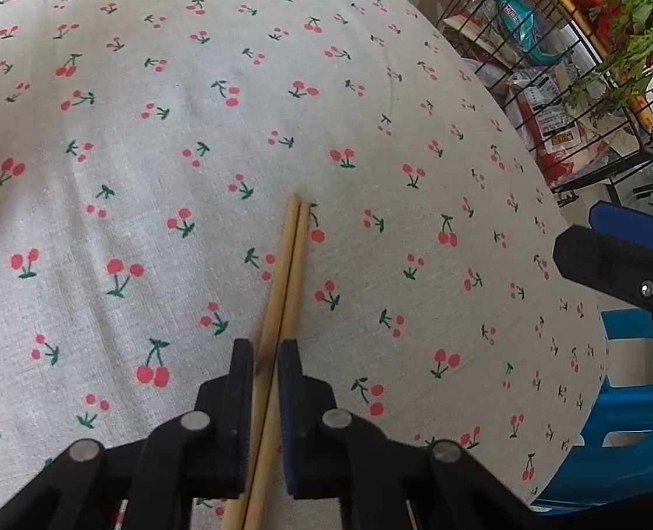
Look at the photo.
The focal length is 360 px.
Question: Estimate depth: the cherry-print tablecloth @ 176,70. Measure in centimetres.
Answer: 14.7 cm

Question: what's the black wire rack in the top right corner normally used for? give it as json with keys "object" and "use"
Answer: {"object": "black wire rack", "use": "storing and organizing household items"}

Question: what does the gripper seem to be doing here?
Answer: it seems to be picking up or handling a pair of thin wooden sticks on the table.

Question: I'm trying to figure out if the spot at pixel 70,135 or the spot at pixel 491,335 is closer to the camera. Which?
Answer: the spot at pixel 70,135

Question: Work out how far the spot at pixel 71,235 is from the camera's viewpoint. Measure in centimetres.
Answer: 11.0 cm

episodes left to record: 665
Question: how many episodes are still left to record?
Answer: there are 665 episodes left to record.

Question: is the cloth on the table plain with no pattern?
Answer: no, it has a printed pattern all over it.

